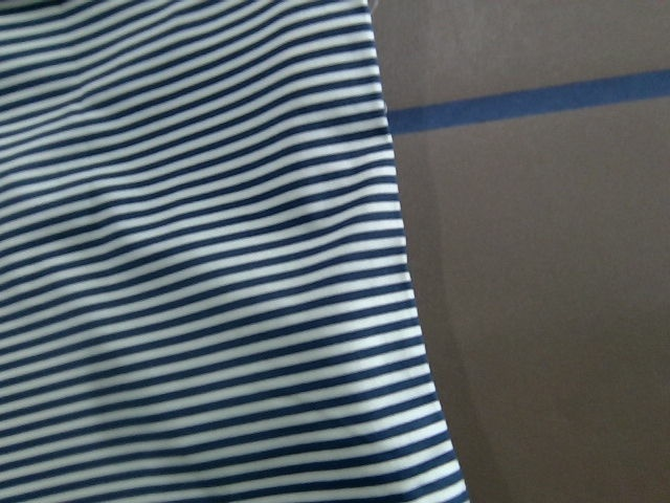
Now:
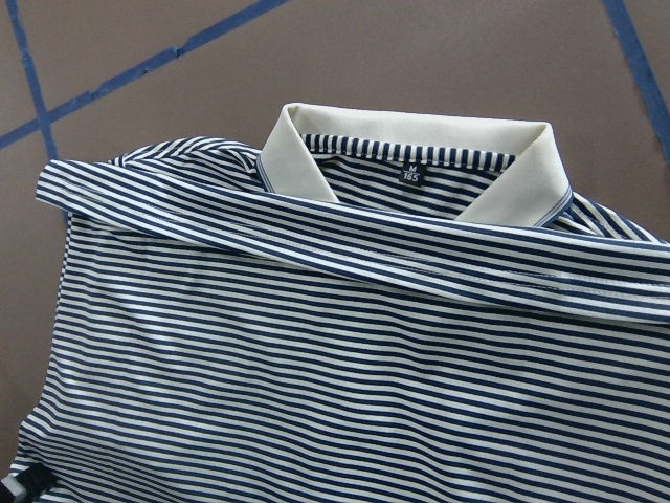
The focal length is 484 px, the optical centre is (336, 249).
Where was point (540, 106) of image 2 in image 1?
out of view
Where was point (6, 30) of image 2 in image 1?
out of view
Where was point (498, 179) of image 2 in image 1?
out of view
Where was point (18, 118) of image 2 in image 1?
out of view
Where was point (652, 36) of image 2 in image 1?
out of view
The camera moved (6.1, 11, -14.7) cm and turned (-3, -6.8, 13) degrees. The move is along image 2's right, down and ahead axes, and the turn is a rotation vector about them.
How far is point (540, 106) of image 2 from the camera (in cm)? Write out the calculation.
Match in image 1: out of view, so can't triangulate
Depth by eye ≈ 28.4 cm
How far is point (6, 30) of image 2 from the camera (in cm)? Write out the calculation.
Match in image 1: out of view, so can't triangulate
Depth by eye ≈ 39.8 cm
